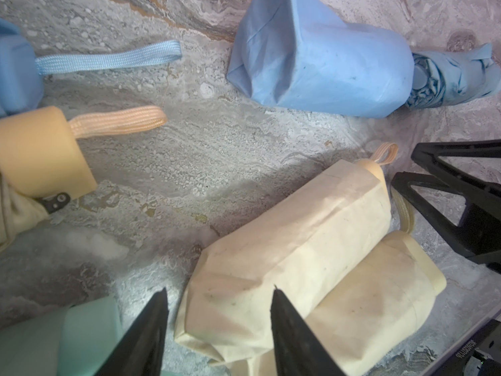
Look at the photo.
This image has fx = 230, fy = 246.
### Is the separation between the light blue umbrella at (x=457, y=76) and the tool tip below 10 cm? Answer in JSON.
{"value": false}

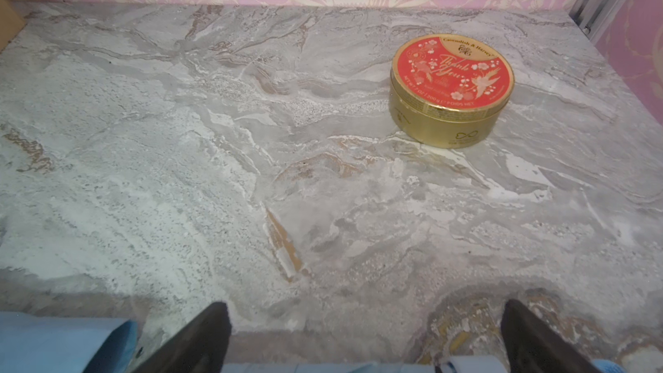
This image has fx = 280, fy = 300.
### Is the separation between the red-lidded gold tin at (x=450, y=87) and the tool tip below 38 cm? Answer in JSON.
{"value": true}

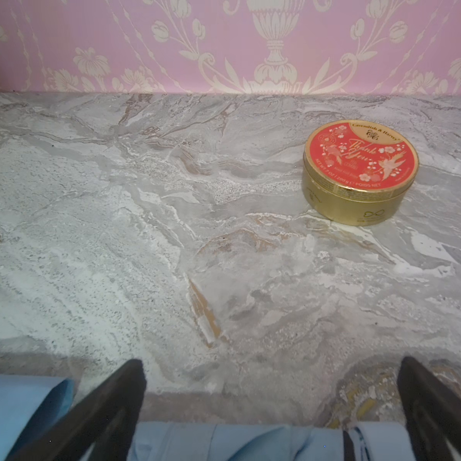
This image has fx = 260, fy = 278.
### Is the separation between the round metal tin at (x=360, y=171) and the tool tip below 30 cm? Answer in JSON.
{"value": true}

